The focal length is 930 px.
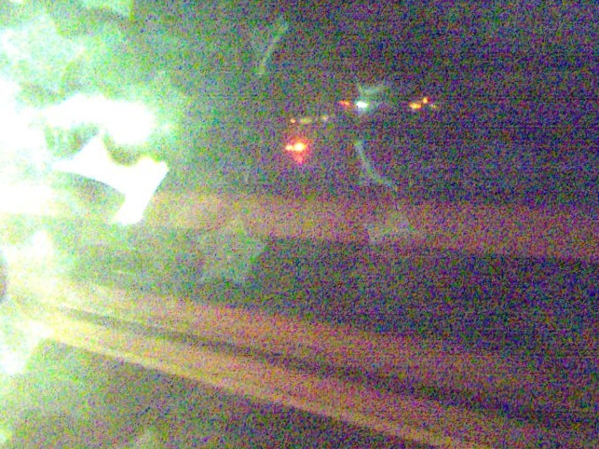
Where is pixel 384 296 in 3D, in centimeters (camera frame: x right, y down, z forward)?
(165, 133, 1791)

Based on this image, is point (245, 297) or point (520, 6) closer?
point (520, 6)

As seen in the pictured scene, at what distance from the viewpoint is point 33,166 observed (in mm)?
59523

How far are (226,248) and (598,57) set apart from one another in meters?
16.8

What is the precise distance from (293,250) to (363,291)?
48.1ft

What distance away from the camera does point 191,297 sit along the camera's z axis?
14.2 meters

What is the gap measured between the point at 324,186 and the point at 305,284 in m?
56.4

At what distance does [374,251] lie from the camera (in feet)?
11.6

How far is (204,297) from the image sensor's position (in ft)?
47.5

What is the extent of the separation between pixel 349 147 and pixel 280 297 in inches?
523

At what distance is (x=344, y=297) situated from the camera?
16182mm

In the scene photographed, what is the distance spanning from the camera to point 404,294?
62.2ft

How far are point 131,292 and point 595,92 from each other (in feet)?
38.4

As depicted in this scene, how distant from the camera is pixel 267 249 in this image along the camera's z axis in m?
4.11

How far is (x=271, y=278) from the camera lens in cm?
1606

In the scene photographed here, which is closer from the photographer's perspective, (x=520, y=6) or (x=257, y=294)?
(x=520, y=6)

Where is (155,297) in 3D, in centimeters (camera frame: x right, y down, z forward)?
(-198, 97, 1360)

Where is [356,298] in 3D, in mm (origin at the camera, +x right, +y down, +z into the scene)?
(1037, 1245, 16502)

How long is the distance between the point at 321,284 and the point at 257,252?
12084 millimetres

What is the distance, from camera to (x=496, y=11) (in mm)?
14429
